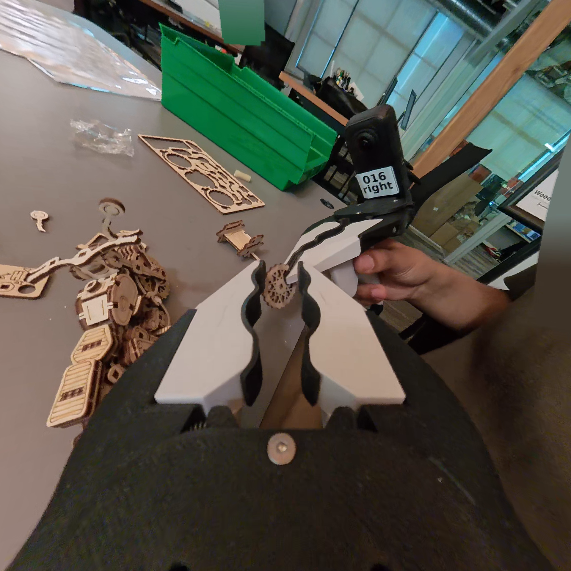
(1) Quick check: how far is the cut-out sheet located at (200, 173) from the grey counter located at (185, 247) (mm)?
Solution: 159 mm
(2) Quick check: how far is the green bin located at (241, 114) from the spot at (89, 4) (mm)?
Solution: 2368 mm
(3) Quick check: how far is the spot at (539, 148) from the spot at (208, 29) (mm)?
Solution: 6223 mm
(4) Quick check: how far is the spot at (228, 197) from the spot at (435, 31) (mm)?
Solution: 7228 mm
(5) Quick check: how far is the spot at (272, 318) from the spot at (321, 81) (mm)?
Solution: 1614 mm
